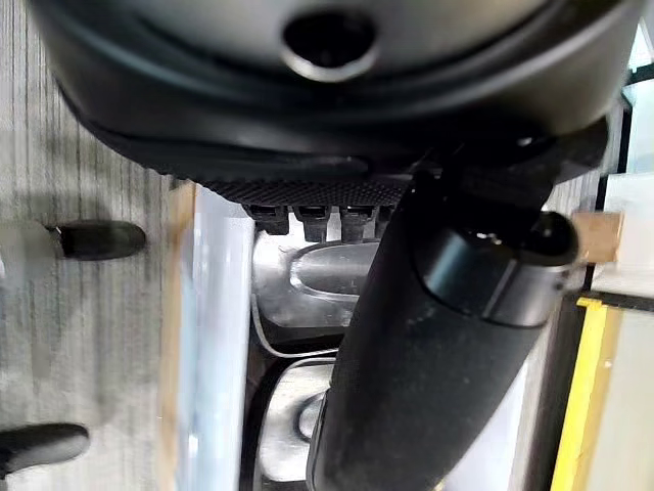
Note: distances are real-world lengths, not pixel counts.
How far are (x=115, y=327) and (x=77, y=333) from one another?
0.181ft

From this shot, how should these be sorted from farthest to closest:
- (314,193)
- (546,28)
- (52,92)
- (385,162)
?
(52,92) > (314,193) > (385,162) > (546,28)

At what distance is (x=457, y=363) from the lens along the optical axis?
0.212ft

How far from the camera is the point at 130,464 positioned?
0.602 m

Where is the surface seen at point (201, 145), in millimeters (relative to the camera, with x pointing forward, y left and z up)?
(54, 25, 20)

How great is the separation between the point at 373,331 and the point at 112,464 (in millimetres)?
775

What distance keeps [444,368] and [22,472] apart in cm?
79.2

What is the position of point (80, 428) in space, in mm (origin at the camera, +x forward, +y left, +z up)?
(549, 470, -303)

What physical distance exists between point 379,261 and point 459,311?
0.021 meters

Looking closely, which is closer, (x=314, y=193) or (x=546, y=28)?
(x=546, y=28)

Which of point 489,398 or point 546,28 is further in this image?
point 489,398

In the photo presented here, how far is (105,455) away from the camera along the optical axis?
577mm

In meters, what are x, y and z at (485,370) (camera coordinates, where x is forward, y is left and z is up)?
(0.064, -0.030, -0.023)

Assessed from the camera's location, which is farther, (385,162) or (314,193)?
(314,193)

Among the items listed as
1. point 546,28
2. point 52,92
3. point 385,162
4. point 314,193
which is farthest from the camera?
point 52,92

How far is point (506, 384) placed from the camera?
0.219 feet

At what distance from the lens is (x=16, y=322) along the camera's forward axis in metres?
0.481

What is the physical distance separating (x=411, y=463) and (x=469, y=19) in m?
0.087

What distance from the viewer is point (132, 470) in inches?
23.83

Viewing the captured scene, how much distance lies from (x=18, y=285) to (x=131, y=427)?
0.321 m

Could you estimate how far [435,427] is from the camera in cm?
7.1

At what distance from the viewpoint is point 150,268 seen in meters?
0.575

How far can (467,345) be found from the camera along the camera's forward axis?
63 mm
